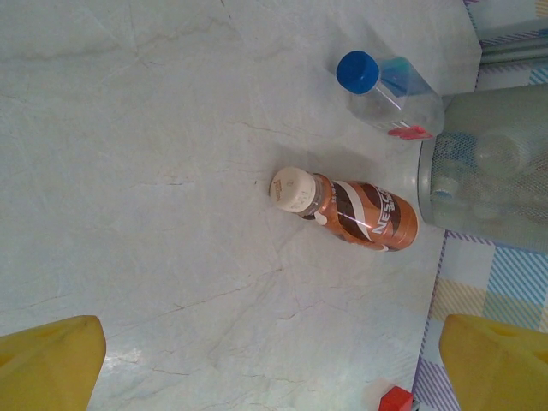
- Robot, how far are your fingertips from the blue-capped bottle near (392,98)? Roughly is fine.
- ~26 centimetres.
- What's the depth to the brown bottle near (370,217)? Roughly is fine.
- ~28 centimetres.
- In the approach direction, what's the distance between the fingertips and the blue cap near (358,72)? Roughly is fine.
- ~22 centimetres.
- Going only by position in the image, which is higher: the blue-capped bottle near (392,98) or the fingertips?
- The blue-capped bottle near (392,98).
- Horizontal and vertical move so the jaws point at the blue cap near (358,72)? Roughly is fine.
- Right: 7 centimetres, then up: 5 centimetres.
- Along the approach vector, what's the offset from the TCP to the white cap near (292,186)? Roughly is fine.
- ~15 centimetres.
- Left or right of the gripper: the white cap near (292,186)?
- Right.
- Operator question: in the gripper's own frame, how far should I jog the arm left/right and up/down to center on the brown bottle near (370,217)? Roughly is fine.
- Right: 8 centimetres, then down: 6 centimetres.
